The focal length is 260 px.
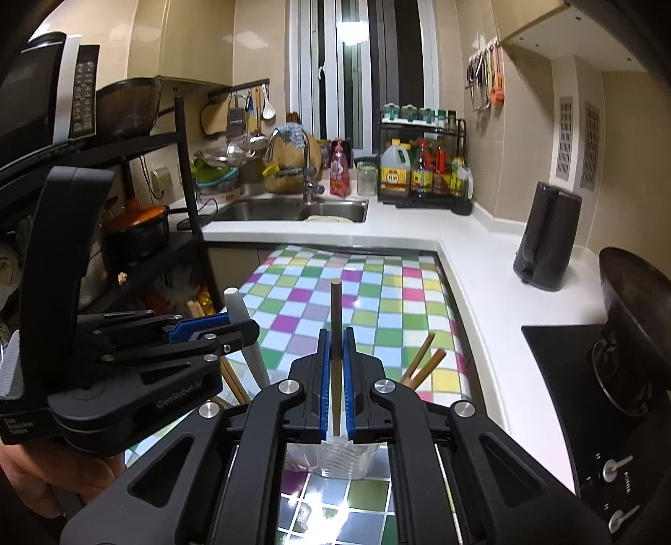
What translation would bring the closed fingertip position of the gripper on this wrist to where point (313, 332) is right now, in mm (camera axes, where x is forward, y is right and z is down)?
(347, -41, 72)

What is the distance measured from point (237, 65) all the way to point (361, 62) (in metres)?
0.66

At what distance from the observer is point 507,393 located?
0.885 ft

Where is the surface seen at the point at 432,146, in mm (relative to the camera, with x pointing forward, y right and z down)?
(1008, 442, -582)

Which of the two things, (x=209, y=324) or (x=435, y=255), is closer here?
(x=209, y=324)

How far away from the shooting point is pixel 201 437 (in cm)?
5.3

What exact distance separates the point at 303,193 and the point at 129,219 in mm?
784

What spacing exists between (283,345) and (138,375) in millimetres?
385

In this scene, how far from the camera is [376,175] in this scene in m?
1.15

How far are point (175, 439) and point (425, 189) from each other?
45.27 inches

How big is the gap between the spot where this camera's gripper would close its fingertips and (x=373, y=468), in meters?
0.24

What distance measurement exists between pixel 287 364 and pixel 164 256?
0.57 meters

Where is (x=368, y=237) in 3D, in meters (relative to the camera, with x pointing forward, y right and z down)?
(0.753, 0.100, -0.112)

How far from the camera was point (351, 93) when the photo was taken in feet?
3.60

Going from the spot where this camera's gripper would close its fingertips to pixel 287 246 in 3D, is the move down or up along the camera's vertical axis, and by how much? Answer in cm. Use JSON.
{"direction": "up", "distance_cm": 12.6}

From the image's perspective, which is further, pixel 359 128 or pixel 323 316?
pixel 359 128

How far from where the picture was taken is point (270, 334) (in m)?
0.47

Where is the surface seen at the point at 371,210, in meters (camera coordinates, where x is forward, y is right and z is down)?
(0.986, 0.143, -0.255)

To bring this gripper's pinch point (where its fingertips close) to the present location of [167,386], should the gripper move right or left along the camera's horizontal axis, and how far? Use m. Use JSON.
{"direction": "left", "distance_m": 0.063}

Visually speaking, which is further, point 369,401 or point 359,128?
point 359,128

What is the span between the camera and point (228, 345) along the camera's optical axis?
14.0 centimetres

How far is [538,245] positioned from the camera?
445mm

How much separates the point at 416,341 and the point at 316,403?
404 millimetres

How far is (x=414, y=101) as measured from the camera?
104.9 cm

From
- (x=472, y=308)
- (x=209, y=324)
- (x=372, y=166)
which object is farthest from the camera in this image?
(x=372, y=166)

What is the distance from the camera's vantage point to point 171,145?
97.1cm

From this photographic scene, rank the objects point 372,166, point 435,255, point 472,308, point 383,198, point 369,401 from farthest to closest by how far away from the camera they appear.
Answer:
point 372,166 > point 383,198 > point 435,255 > point 472,308 > point 369,401
